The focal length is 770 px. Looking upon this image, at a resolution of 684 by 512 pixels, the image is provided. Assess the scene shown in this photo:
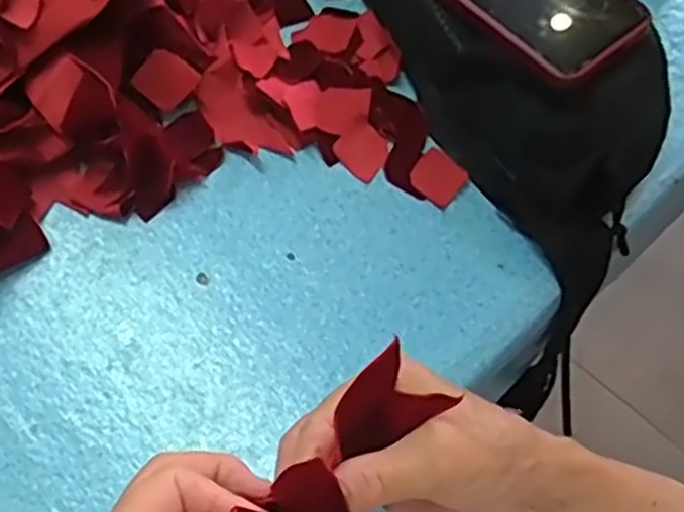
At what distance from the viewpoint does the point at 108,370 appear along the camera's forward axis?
0.46 meters

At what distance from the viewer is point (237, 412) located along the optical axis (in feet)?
1.46

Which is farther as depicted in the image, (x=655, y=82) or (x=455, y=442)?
(x=655, y=82)

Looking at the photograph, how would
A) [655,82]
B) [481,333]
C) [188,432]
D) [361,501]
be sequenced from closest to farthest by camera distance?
[361,501] → [188,432] → [481,333] → [655,82]

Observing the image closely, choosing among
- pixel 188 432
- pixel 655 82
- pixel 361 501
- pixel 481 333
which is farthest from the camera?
pixel 655 82

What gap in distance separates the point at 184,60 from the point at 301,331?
0.21m

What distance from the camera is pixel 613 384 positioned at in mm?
1263

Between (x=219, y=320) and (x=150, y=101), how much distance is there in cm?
16.6

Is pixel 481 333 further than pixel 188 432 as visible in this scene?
Yes

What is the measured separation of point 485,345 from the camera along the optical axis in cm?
49.1

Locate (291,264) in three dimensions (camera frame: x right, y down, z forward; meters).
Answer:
(-0.035, 0.007, 0.507)

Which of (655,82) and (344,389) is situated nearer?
(344,389)

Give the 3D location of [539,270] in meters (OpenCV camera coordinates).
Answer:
(0.127, 0.012, 0.520)

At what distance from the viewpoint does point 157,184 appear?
0.50m

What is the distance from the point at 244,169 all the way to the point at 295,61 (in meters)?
0.09

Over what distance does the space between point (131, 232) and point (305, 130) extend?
0.448 feet

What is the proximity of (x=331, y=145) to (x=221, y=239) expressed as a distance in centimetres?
10.1

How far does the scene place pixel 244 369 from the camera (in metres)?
0.46

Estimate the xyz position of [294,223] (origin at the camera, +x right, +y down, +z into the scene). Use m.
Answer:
(-0.034, -0.020, 0.523)

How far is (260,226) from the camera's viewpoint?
1.705 ft

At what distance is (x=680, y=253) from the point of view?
1437 mm

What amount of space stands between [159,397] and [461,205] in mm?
240

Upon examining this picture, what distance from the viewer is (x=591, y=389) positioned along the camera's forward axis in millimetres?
1265
